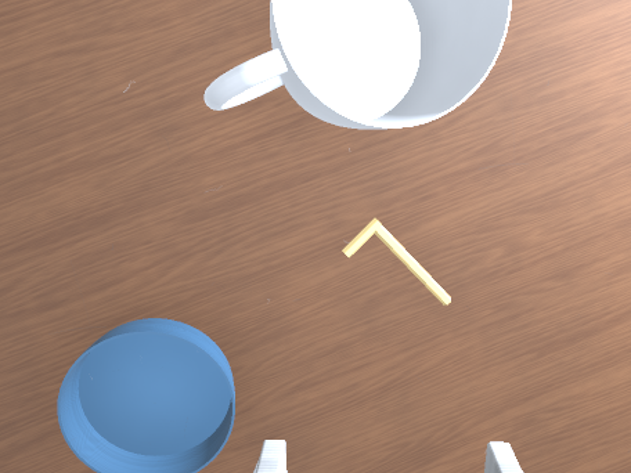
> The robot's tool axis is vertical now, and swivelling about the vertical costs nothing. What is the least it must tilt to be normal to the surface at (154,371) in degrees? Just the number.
0
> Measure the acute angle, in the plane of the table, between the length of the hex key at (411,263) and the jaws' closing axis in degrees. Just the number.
46
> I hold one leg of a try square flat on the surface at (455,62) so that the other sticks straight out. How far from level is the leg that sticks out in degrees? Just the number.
2
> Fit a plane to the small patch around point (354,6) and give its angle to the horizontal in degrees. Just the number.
0
